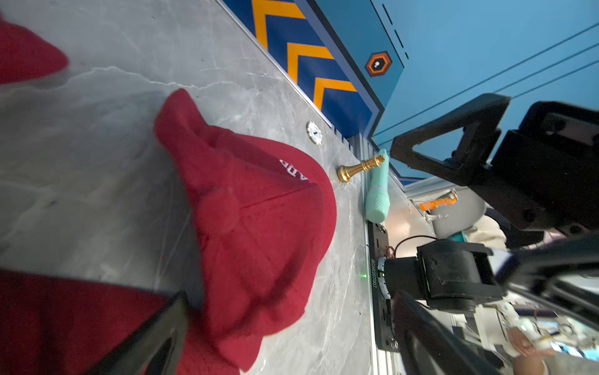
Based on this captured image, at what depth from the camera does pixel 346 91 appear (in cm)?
45.0

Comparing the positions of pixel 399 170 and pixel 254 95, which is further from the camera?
pixel 399 170

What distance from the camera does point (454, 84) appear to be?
41.0 centimetres

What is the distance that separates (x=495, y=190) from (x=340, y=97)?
1.186 ft

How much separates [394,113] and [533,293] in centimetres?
46.9

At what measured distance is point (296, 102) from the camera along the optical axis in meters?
0.35

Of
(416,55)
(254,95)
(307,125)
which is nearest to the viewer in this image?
(254,95)

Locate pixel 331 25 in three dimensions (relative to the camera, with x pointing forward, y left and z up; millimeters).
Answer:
(358, -66, 253)

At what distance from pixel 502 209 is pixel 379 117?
1.256 ft

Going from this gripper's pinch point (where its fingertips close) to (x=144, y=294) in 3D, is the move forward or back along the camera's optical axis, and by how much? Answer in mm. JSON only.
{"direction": "forward", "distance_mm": 40}

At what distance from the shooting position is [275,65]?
0.34 meters

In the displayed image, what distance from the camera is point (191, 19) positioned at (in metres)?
0.23

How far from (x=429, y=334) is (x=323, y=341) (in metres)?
0.21

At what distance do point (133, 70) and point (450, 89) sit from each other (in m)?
0.52

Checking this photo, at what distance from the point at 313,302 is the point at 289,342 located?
0.163 feet

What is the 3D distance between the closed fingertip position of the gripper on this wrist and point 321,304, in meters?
0.18

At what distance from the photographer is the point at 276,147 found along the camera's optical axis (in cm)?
26.1

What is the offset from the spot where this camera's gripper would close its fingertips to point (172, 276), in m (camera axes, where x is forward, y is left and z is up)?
(0.055, 0.087, -0.011)

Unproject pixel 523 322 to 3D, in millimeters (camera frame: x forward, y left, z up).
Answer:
(714, -785, -442)

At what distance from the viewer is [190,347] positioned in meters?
0.14

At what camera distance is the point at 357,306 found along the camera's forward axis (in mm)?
308

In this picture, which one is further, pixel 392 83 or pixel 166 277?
pixel 392 83

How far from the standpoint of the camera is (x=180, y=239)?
0.528ft

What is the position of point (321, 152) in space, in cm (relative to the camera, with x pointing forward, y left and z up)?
(36.1, -4.9, 5.0)

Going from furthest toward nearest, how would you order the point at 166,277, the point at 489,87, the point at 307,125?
1. the point at 489,87
2. the point at 307,125
3. the point at 166,277

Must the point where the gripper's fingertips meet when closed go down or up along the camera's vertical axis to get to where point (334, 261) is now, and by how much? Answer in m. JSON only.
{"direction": "down", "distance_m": 0.053}

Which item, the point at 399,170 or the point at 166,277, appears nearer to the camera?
the point at 166,277
